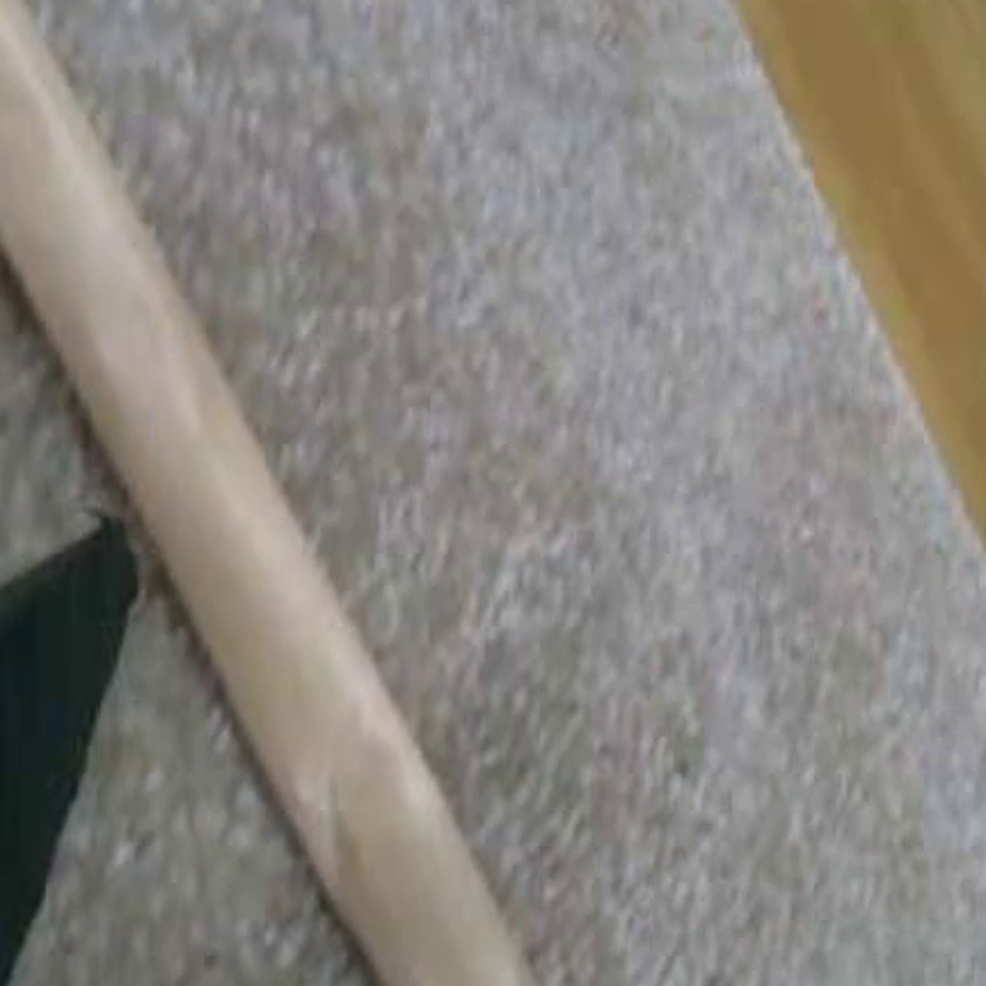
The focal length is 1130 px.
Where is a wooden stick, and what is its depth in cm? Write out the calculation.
Location: (360, 792)
Endpoints: (160, 552), (279, 493)
Apparent size = √((279 - 160)² + (552 - 493)²) = 133 px
True size ≈ 1.6 cm
Depth = focal length · true size / apparent size = 1130 · 1.6 / 133 = 13.6 cm
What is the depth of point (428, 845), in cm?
14.0
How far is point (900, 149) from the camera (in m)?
0.326
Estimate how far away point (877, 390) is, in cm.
32.4
